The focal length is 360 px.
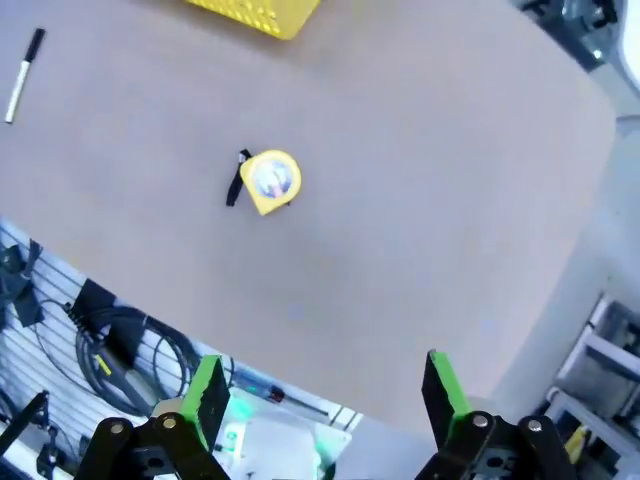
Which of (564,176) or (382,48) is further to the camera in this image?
(564,176)

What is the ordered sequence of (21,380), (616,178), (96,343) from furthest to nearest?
(616,178) > (21,380) > (96,343)

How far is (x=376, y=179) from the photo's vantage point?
15.63 inches

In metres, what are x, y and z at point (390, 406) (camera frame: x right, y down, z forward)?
(0.093, 0.211, 0.447)

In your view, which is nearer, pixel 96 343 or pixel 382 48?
pixel 382 48

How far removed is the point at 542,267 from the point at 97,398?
790mm

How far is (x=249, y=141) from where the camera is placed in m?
0.377

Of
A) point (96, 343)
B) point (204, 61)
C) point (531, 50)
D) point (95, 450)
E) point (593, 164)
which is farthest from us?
point (96, 343)

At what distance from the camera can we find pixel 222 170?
380 millimetres

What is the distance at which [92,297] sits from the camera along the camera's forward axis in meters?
0.516

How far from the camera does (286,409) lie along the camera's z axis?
22.74 inches

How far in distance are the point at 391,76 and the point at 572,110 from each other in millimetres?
282

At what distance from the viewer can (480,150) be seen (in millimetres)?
402

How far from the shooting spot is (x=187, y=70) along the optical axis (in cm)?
35.6

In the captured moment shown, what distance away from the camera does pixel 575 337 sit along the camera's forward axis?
60.83 inches

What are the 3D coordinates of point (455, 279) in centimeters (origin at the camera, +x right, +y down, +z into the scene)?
(16.7, 3.8, 42.6)

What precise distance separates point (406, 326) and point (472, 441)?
1.175ft

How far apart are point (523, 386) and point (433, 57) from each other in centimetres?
175.3

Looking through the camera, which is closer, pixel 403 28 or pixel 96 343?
pixel 403 28

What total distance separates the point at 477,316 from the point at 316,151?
0.291m

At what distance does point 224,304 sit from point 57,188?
0.261 metres

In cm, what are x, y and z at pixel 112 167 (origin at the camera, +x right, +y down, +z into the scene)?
(-24.2, -9.4, 36.6)

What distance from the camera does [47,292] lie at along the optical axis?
0.520 metres
